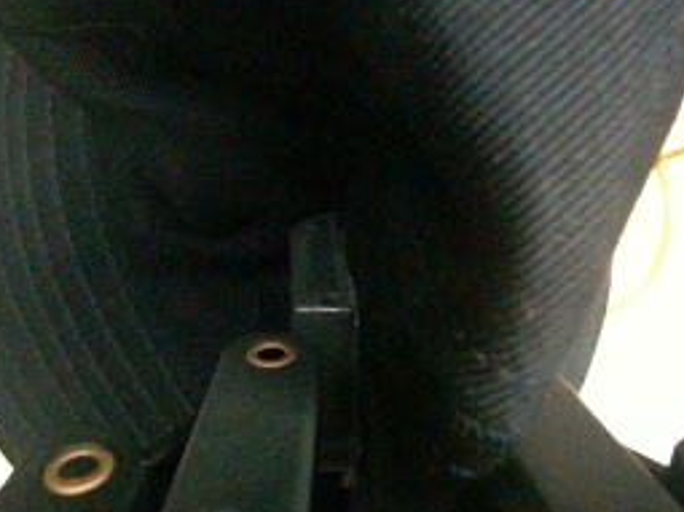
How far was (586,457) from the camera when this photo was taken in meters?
0.063

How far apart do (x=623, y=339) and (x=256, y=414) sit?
0.364 m

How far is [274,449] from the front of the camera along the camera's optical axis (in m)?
0.061

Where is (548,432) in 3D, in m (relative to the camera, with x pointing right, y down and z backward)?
(0.023, 0.020, -0.066)

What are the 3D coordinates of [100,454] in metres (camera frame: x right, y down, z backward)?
(-0.026, 0.021, -0.061)

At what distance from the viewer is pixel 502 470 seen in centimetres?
6.3

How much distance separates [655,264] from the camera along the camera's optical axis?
393 mm

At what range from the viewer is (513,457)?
63 millimetres

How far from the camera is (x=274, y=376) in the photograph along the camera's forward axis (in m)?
0.073

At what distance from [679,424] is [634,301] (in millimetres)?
81

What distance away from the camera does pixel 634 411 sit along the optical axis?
0.374 metres

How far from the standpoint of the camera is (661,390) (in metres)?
0.382

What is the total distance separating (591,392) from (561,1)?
357 mm

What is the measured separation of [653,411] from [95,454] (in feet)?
1.286

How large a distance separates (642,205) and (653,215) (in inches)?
0.40

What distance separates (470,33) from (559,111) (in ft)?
0.035

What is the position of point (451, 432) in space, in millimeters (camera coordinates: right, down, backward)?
(12, 19, -65)

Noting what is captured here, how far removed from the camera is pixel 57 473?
0.058 m
